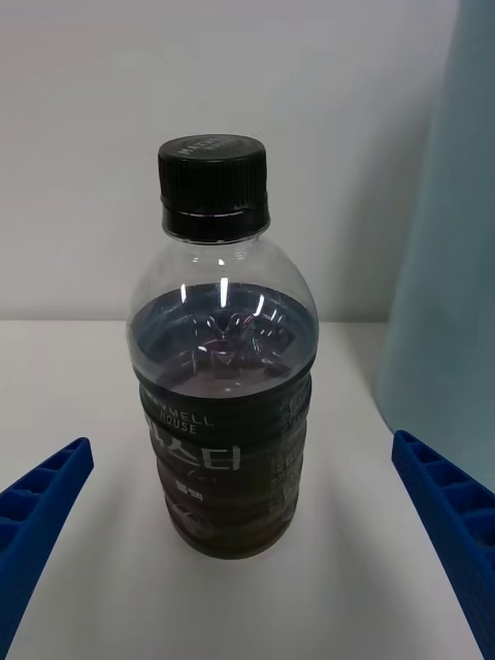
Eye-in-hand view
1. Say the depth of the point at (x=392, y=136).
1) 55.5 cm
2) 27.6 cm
2
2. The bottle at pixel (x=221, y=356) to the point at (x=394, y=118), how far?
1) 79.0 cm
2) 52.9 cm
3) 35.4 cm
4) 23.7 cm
4
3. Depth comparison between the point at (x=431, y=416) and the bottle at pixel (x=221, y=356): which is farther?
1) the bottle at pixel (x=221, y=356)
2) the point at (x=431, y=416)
2
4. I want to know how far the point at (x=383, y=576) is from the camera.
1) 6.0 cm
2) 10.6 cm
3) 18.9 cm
3
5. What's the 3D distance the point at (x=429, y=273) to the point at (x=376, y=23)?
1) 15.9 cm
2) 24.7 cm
1
